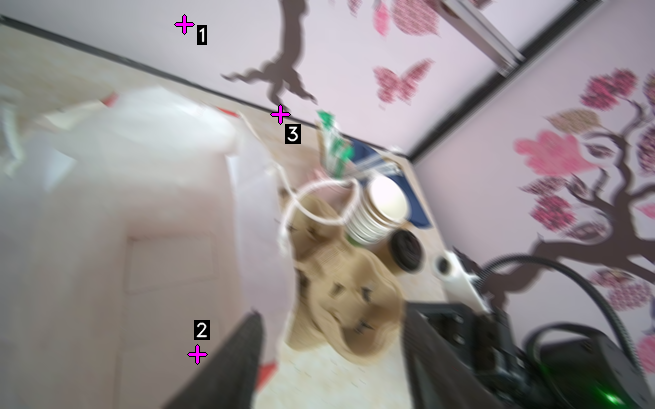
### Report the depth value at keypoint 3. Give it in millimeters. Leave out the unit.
705

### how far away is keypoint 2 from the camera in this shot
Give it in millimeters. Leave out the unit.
322

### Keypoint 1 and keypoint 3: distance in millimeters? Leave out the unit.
294

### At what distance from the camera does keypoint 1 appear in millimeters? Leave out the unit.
477

